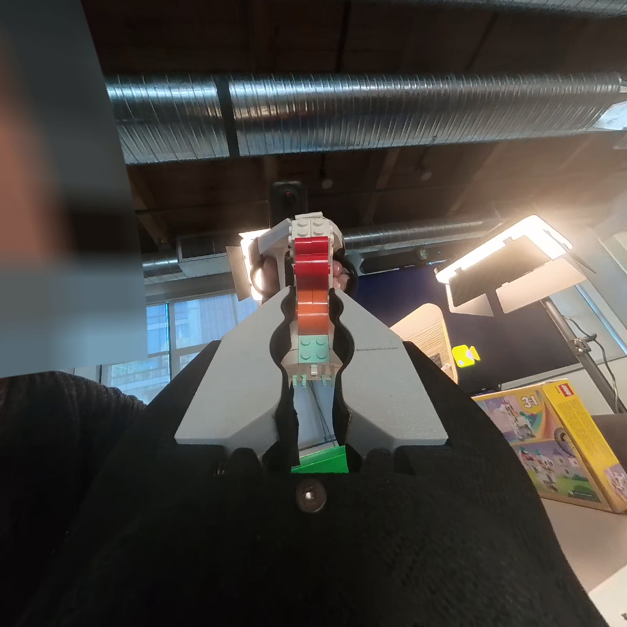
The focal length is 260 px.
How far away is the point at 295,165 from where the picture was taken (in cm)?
261.1

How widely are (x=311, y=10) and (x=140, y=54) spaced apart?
1178 millimetres

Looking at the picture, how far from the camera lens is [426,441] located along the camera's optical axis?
63mm

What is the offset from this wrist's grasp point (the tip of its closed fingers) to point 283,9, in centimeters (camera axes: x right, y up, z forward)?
(-19.7, 198.9, 158.0)

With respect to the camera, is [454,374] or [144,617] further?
[454,374]

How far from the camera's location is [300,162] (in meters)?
2.595

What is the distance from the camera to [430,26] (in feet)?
6.459

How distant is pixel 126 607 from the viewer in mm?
38

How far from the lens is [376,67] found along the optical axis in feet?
6.994

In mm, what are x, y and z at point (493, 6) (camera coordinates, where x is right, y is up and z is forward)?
(1041, 1770, 1518)

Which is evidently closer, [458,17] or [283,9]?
[283,9]

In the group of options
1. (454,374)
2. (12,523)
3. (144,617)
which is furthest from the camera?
(454,374)

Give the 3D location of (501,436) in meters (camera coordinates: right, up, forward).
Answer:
(0.046, -0.030, 0.064)

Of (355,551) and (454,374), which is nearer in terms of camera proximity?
(355,551)

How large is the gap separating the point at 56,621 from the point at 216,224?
3330 mm

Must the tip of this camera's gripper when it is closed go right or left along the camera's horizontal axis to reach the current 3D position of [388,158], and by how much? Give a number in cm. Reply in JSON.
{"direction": "right", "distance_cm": 75.2}

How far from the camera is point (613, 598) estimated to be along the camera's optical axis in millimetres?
185

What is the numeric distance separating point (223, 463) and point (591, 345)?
537.2cm

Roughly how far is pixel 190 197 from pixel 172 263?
711 millimetres

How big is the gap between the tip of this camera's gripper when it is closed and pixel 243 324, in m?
0.059

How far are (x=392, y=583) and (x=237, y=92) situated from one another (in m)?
2.050

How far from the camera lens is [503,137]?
7.198 ft

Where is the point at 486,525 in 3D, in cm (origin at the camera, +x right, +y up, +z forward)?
(3.0, -3.7, 4.6)

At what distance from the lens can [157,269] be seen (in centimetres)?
256.0

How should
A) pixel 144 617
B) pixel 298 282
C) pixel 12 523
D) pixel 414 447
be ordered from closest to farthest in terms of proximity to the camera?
pixel 144 617, pixel 414 447, pixel 298 282, pixel 12 523

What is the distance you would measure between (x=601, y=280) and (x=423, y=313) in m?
5.409

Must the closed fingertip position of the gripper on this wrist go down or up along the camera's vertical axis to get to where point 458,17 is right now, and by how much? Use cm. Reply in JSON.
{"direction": "up", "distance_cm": 220.0}
